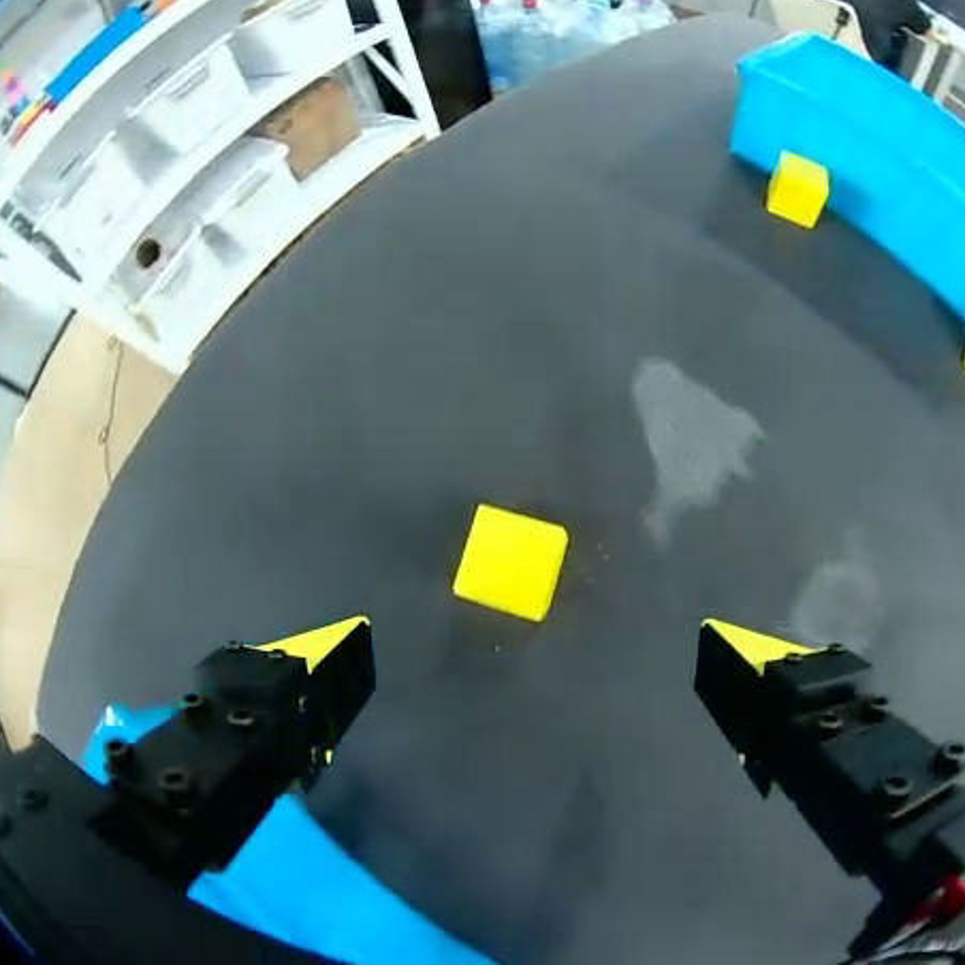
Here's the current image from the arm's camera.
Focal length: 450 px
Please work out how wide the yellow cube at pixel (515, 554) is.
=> My estimate is 0.032 metres.
